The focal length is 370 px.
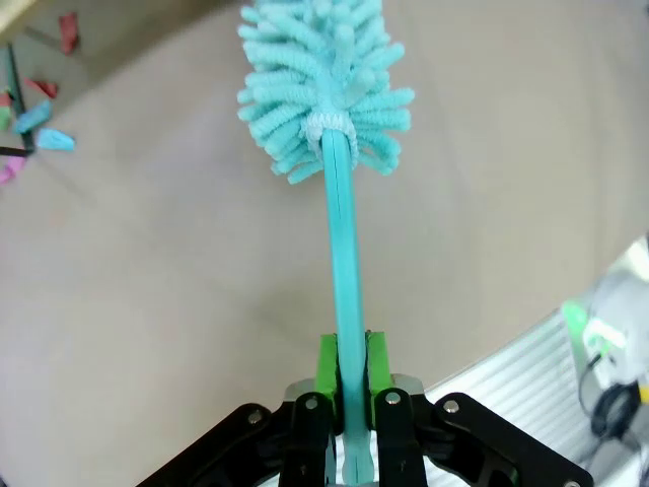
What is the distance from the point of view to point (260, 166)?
0.982 ft

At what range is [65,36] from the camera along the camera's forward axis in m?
0.253

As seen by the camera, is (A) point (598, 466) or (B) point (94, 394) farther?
(A) point (598, 466)

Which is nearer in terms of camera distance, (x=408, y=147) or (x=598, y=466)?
(x=408, y=147)

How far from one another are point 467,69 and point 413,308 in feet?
0.775

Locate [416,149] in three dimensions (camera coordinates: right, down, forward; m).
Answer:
(0.075, -0.097, 0.311)

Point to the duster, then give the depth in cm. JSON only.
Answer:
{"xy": [325, 81], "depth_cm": 13.7}

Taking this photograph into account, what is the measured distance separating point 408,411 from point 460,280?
259 mm

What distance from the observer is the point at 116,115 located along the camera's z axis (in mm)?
276

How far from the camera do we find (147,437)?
1.067 ft

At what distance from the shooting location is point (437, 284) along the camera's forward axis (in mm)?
332

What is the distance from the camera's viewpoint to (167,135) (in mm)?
286

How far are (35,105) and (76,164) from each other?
9.3 centimetres

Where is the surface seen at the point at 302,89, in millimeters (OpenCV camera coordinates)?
(-12, -67, 136)

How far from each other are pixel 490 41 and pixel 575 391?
60.6cm

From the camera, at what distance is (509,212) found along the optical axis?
0.330 meters

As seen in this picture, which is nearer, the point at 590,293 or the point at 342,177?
the point at 342,177

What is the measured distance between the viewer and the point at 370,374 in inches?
4.69
